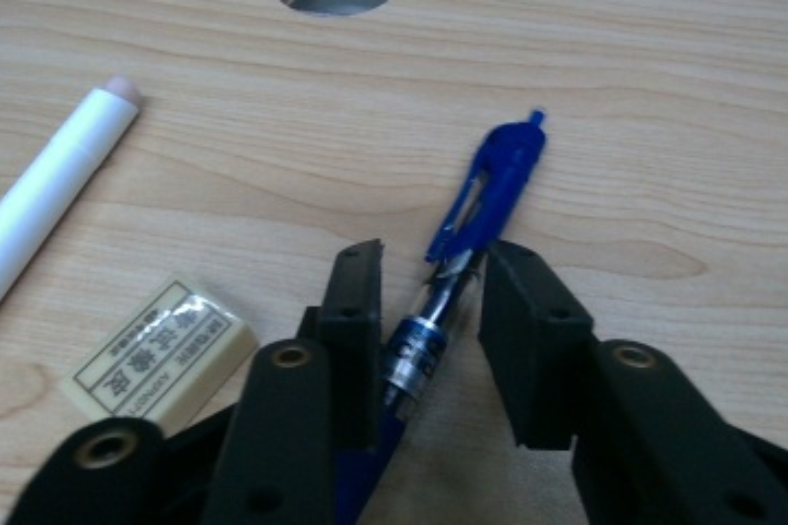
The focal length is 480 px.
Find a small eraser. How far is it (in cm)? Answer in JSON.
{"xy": [163, 364], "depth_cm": 9.5}
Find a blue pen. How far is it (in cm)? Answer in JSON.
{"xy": [508, 154], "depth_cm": 11.8}
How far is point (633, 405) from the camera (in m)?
0.06
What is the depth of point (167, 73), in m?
0.16
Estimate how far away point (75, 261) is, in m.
0.12
